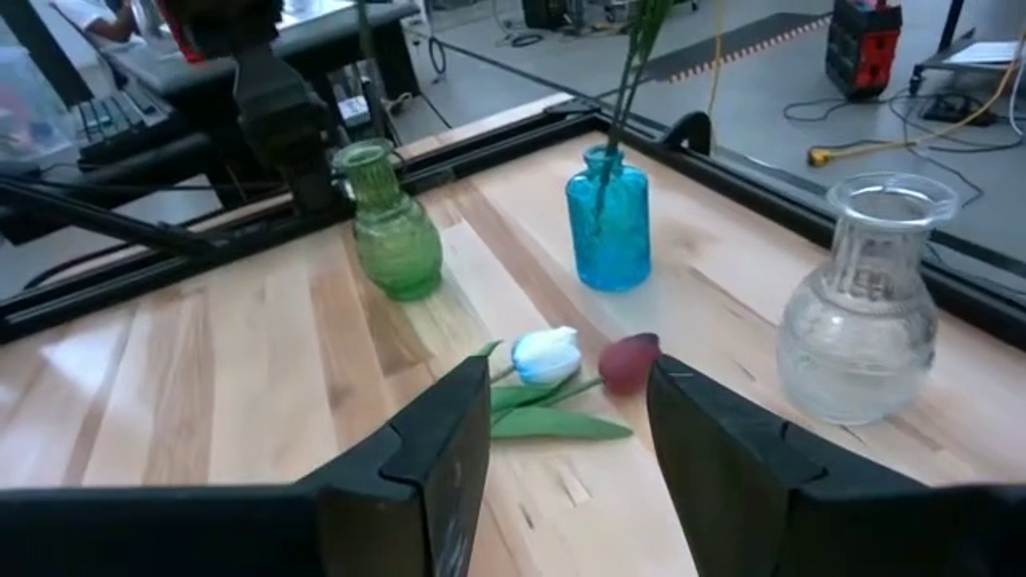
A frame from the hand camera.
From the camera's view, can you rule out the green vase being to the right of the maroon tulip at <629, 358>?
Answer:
Yes
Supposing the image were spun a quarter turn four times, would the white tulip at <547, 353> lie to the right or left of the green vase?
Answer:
Right
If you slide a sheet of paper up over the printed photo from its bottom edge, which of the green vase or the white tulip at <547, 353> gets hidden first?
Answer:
The white tulip
